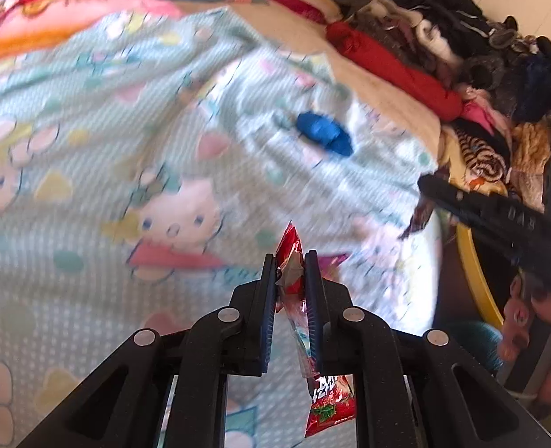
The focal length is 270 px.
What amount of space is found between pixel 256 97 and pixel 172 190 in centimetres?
19.1

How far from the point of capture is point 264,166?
24.7 centimetres

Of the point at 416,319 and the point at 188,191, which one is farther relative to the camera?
the point at 416,319

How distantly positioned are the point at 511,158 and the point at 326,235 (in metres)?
0.967

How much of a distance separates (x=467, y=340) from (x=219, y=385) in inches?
11.20

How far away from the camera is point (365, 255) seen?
23.3 centimetres

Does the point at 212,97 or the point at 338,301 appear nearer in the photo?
the point at 338,301

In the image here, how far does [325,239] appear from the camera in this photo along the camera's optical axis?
225 mm

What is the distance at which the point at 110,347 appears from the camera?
11.9 centimetres

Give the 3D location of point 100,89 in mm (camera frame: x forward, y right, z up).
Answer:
(208, -180, 130)

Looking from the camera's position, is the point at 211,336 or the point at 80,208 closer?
the point at 211,336

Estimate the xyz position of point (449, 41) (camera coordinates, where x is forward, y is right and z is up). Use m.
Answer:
(0.682, 0.645, 0.660)

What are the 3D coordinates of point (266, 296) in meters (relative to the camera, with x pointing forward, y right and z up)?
(0.088, -0.003, -0.024)

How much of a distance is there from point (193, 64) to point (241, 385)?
1.046 ft

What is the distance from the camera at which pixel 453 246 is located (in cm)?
32.1

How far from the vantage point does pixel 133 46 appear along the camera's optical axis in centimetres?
24.3

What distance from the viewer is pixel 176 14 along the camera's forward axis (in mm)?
365

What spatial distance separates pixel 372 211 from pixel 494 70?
88.8cm

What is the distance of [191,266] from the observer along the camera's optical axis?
16.6 cm

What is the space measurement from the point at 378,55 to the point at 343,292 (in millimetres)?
842

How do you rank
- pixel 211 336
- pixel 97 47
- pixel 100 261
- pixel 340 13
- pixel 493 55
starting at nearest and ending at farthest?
pixel 211 336 < pixel 100 261 < pixel 97 47 < pixel 493 55 < pixel 340 13

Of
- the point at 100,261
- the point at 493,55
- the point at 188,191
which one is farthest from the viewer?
the point at 493,55

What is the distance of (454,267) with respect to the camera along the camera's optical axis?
0.304m
